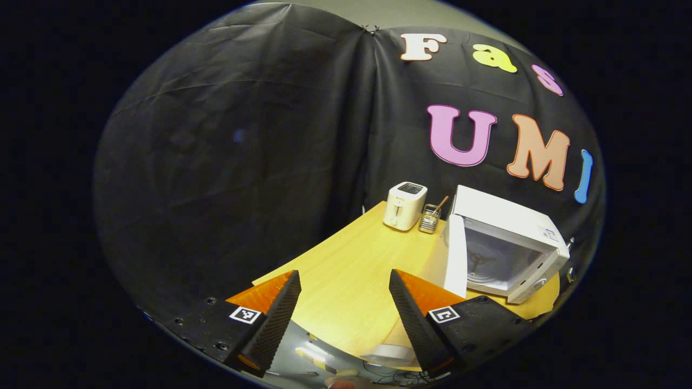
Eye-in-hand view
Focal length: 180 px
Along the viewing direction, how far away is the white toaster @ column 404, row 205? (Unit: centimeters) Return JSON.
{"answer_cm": 58.2}
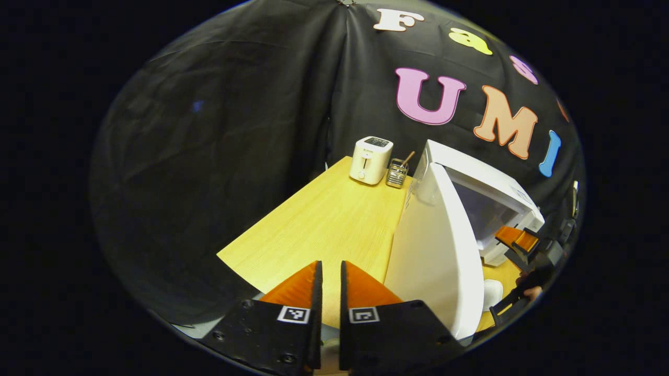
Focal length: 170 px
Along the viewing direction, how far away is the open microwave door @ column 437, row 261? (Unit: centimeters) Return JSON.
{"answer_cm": 13.0}
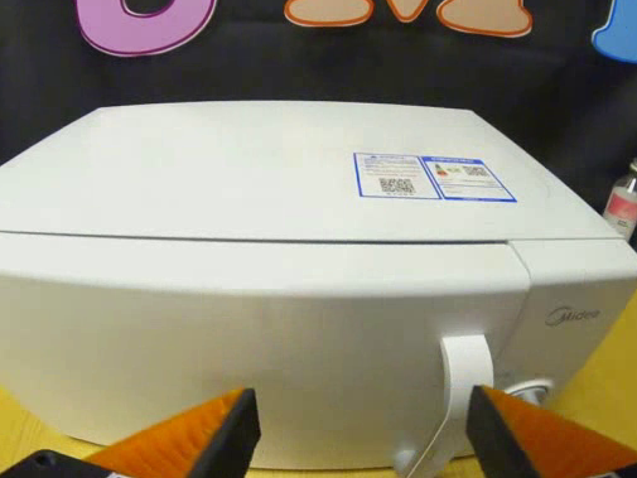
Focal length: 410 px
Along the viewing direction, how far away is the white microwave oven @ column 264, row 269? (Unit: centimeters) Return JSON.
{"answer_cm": 14.1}
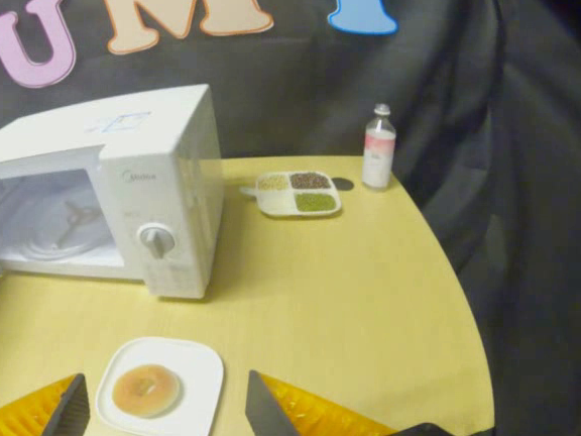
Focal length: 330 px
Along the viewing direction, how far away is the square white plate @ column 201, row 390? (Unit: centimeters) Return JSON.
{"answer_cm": 30.0}
